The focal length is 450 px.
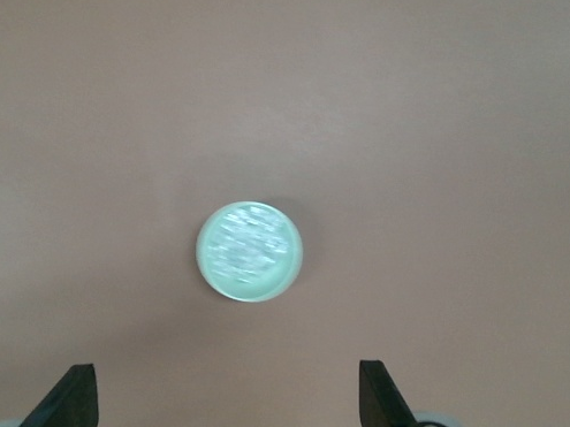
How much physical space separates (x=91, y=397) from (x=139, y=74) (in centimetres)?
56.1

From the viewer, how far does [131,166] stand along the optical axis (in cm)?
62.7

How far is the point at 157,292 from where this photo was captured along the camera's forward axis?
64.1 cm

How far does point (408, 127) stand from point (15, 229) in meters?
0.590

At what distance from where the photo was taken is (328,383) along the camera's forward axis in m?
0.679

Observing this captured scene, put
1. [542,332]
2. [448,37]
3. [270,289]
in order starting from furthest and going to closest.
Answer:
[542,332] > [448,37] > [270,289]

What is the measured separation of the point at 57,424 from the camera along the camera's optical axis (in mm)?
115

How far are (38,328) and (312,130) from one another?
0.491m

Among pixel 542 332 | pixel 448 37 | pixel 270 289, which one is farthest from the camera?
pixel 542 332

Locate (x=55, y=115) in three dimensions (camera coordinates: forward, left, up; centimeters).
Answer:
(61.1, 32.6, 13.9)

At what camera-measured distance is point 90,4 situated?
1.994 feet

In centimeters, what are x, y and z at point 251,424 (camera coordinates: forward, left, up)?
(67.0, 5.1, -31.7)

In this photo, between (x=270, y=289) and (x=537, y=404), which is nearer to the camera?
(x=270, y=289)

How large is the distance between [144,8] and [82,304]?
0.435 m

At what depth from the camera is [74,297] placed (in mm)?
628

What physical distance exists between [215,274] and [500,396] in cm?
48.2

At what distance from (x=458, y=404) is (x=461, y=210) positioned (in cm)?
30.1

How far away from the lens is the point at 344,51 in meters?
0.650

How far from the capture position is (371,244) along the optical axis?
0.672m

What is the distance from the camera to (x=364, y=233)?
26.38 inches

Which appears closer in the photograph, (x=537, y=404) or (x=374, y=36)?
(x=374, y=36)

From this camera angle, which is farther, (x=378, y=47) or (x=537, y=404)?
(x=537, y=404)

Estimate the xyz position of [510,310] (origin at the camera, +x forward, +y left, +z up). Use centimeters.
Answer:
(70.4, -34.6, -14.9)
